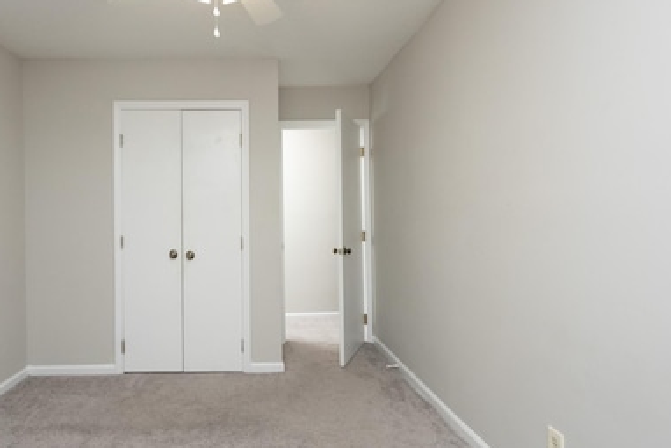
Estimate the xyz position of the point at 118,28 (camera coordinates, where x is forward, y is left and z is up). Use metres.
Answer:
(2.25, 1.36, 1.22)

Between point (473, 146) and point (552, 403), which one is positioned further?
point (473, 146)

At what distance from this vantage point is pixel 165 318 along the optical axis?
2850 mm

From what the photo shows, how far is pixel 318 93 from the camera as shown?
3764 millimetres

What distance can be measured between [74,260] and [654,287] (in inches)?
121

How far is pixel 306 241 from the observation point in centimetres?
487

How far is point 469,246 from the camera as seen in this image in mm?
2206

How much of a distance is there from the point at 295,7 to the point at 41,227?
233 cm

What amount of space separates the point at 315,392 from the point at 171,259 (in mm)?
1375

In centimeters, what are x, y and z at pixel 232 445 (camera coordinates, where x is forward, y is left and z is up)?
(201, 54, -112)

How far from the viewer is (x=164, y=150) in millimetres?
2808

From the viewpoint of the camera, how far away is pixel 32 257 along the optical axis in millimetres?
2573

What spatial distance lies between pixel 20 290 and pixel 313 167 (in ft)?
10.7

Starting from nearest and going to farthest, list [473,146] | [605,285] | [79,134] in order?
[605,285]
[473,146]
[79,134]

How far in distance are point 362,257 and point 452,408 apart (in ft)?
5.09

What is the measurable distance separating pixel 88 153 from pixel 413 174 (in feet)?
7.64

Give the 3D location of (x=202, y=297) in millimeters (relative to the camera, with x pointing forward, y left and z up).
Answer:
(2911, 1024, -554)

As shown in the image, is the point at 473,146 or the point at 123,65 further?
the point at 123,65

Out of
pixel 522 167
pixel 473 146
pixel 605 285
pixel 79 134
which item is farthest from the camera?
pixel 79 134

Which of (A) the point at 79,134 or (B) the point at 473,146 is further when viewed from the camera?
(A) the point at 79,134

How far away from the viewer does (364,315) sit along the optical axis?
386 cm

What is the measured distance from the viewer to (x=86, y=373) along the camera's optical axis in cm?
268

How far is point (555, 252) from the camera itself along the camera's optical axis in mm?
1660
